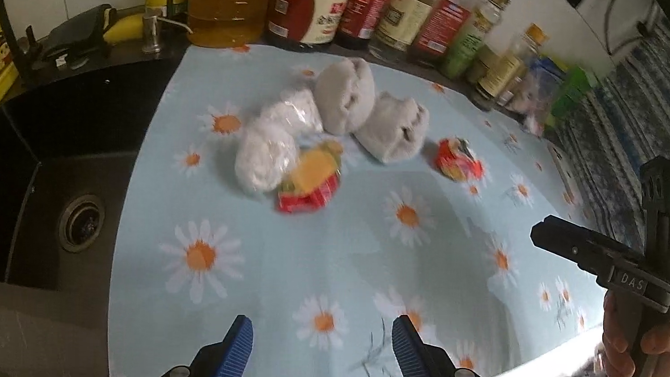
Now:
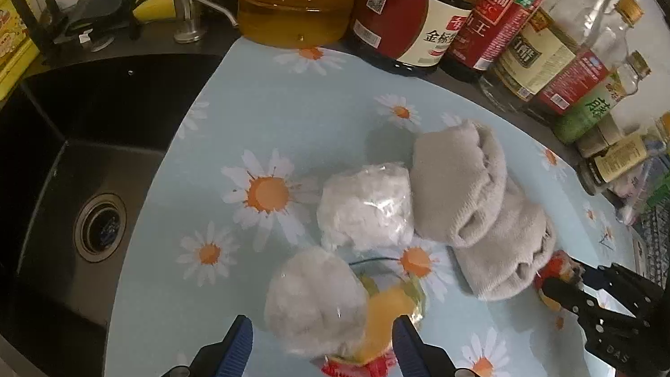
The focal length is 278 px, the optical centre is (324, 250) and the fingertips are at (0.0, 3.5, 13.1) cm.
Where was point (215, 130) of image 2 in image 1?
[186, 98]
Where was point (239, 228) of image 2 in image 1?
[211, 142]
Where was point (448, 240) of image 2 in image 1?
[341, 115]
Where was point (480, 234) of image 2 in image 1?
[365, 112]
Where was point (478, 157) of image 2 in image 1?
[349, 68]
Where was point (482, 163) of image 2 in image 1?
[352, 72]
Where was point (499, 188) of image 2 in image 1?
[366, 81]
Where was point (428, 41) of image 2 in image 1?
[319, 24]
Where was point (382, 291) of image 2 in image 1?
[307, 152]
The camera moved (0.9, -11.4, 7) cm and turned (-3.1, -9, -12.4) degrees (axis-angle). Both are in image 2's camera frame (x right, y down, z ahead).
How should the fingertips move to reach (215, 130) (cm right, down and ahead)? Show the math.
In image 1: (186, 98)
Lens distortion: too large to triangulate
Estimated depth ≈ 17.5 cm
Right of the camera ≈ -7.8 cm
Down from the camera ≈ -8.6 cm
From the fingertips = (right, down, depth) - fingertips = (-7.8, -8.6, 17.5) - (0.0, 3.5, 13.1) = (-7.8, -12.1, 4.4) cm
Between the fingers? no
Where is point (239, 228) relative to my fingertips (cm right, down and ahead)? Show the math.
In image 1: (211, 142)
Lens distortion: too large to triangulate
Estimated depth ≈ 16.3 cm
Right of the camera ≈ -5.1 cm
Down from the camera ≈ -1.4 cm
From the fingertips = (right, down, depth) - fingertips = (-5.1, -1.4, 16.3) - (0.0, 3.5, 13.1) = (-5.1, -4.9, 3.2) cm
Between the fingers? no
